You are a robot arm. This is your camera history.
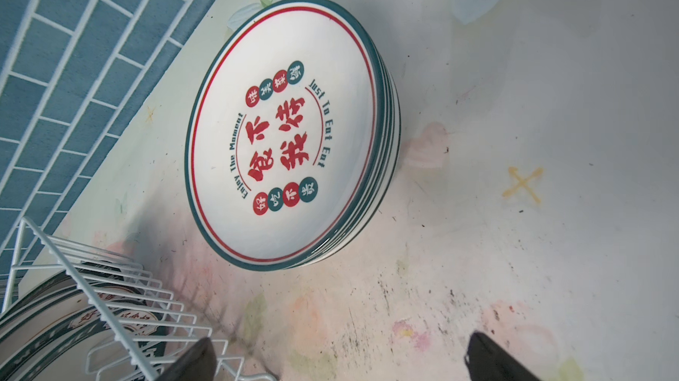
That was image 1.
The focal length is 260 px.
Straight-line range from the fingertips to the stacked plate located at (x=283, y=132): 168 millimeters.
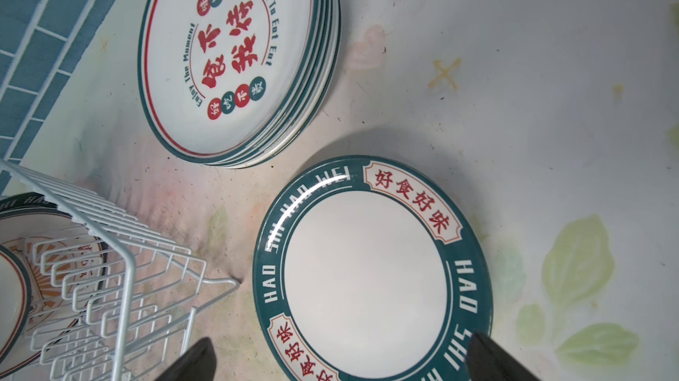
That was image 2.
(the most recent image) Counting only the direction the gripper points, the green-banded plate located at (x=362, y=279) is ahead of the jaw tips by 93 millimeters.
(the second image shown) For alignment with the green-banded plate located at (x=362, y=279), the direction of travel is right.
